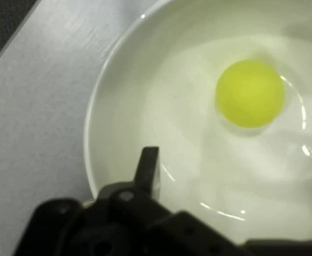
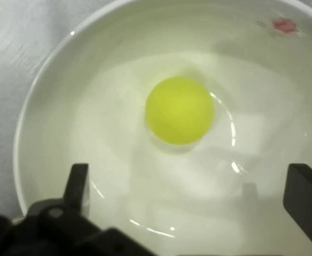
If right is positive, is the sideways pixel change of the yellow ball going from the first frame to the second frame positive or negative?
negative
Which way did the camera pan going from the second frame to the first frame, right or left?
left
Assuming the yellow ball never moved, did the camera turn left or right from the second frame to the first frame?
left
